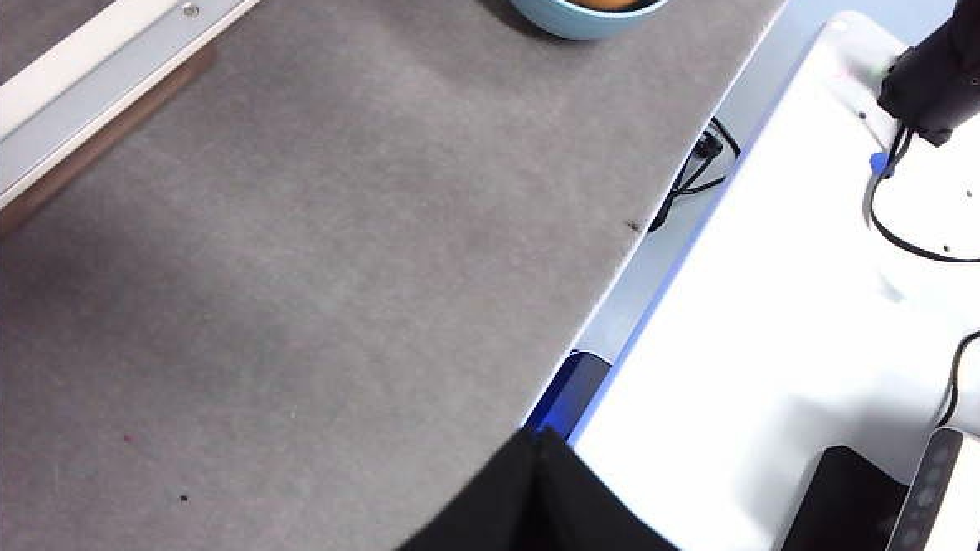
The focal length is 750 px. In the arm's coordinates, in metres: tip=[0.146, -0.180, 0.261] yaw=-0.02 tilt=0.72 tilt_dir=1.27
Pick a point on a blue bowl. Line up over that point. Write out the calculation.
Blue bowl: at (543, 7)
Spot straight below the gripper: (411, 531)
Gap right in the image ≈ 0.054 m
Gap up in the image ≈ 0.277 m
Image right, in the arm's axes = (cos(yaw), sin(yaw)) = (cos(-0.02), sin(-0.02)) = (1.000, -0.020)
Image up, in the arm's axes = (-sin(yaw), cos(yaw)) = (0.020, 1.000)
Move = gap right × image right + gap up × image up = 0.054 × (1.000, -0.020) + 0.277 × (0.020, 1.000) = (0.060, 0.276) m
New position = tip + move = (0.146, -0.180) + (0.060, 0.276) = (0.206, 0.096) m
Length of the move = √(0.060² + 0.276²) = 0.282 m
Lined up already (within 0.02 m)? 0.282 ≥ 0.02, so no
